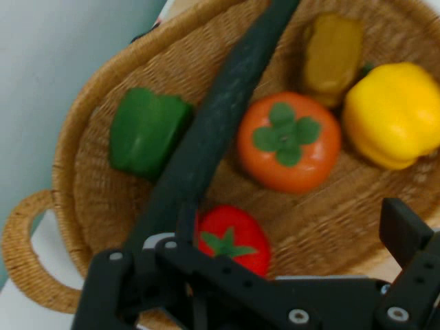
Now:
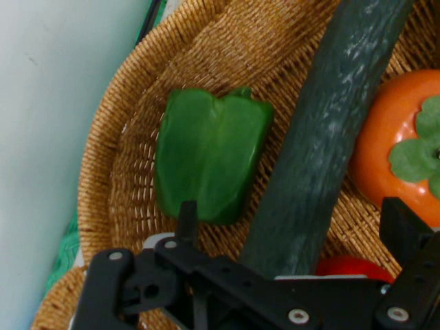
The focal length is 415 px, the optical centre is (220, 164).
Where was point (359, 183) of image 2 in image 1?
[239, 158]
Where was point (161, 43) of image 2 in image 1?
[125, 59]
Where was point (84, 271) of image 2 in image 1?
[51, 196]
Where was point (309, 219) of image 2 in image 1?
[198, 165]
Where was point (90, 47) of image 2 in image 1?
[85, 81]
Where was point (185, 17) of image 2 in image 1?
[141, 46]
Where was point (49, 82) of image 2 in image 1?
[48, 101]
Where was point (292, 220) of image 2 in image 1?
[187, 164]
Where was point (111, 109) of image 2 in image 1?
[88, 93]
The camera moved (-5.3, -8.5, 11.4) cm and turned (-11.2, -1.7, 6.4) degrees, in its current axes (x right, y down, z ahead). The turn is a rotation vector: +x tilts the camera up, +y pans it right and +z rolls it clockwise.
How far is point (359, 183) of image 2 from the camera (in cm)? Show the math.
Same point in image 1: (239, 158)
Lens distortion: small
Without the rotation = (239, 158) rotated by (11.2, 1.7, -6.4) degrees = (247, 73)
Disparity in x = 247 − 359 = -112 px
Pixels from centre = 247 − 220 = 27 px
Depth = (focal length × move right − pixels from centre × move ahead) ÷ disparity = (415 × (-5.3) − 27 × 11.4) ÷ (-112) = (-2199.5 − 307.8) ÷ (-112) = -2507.3 ÷ (-112) = 22.4 cm
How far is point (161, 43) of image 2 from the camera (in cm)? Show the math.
Same point in image 1: (125, 59)
Lens distortion: small
Without the rotation = (125, 59) rotated by (11.2, 1.7, -6.4) degrees = (115, -20)
Disparity in y = -20 − 43 = -63 px
Pixels from centre = -20 − 164 = -184 px
Depth = (focal length × move down − pixels from centre × move ahead) ÷ disparity = (415 × (-8.5) − (-184) × 11.4) ÷ (-63) = (-3527.5 − (-2097.6)) ÷ (-63) = -1429.9 ÷ (-63) = 22.7 cm
